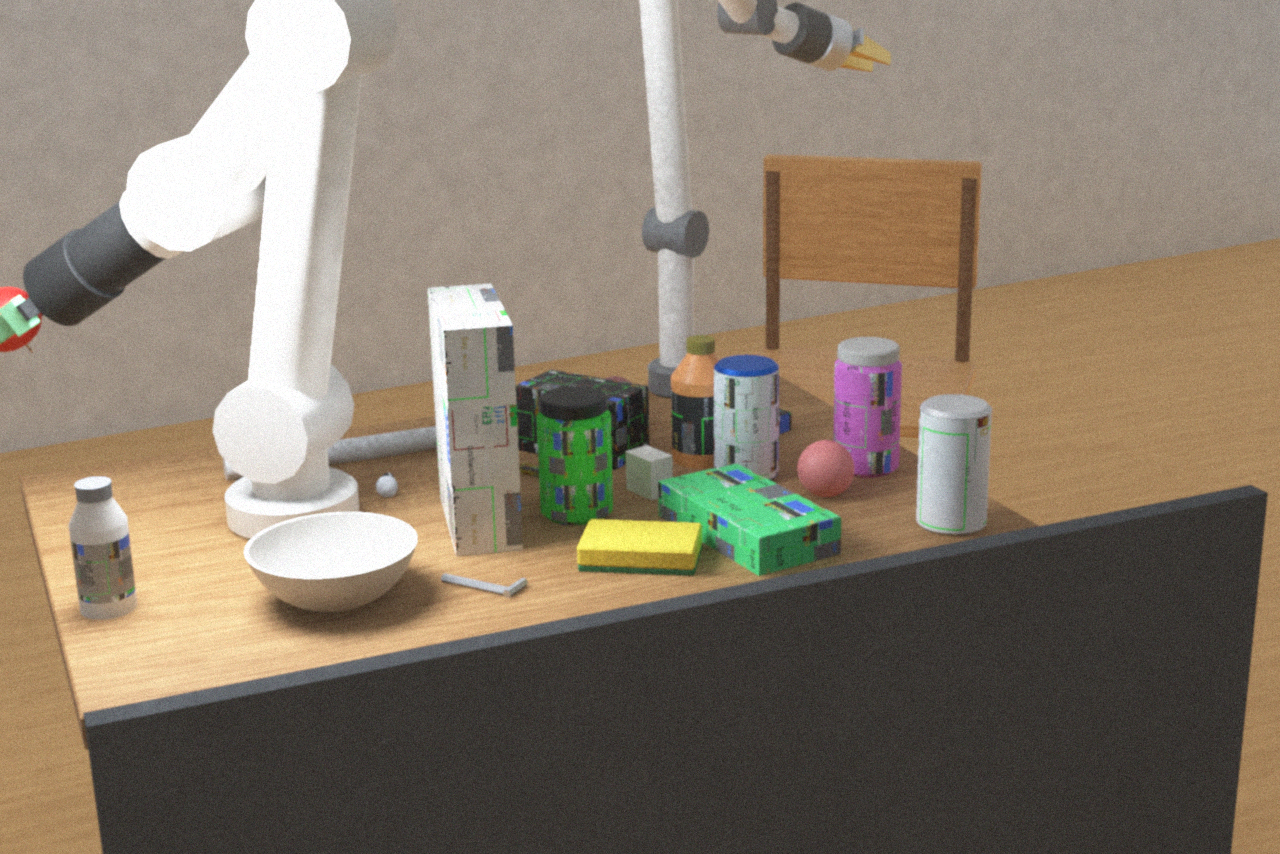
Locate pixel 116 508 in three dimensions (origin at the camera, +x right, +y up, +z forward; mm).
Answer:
(-449, -70, 1505)

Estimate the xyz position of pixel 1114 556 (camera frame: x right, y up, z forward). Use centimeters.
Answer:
(36.4, -9.9, 134.7)

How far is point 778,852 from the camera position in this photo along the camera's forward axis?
4.274 feet

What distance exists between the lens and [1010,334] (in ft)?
17.26

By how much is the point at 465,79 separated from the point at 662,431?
297.6cm

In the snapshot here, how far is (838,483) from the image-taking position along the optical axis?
1.73 meters

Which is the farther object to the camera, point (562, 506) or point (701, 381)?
point (701, 381)

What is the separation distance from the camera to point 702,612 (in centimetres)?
121.4

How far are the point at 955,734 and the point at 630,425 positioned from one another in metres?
0.62

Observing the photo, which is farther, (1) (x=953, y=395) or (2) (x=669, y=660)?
(1) (x=953, y=395)

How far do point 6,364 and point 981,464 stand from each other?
3338mm

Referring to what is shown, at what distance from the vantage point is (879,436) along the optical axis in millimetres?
1783

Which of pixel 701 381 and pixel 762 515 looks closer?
pixel 762 515

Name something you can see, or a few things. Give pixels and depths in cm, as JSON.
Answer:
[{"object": "bulb", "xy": [387, 485], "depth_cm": 176.7}, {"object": "ball", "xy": [826, 468], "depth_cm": 172.2}]

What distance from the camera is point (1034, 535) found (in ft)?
4.32

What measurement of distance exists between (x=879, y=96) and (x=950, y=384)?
7.527ft

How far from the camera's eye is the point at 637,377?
4.93m

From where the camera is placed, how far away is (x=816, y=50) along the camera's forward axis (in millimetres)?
2288
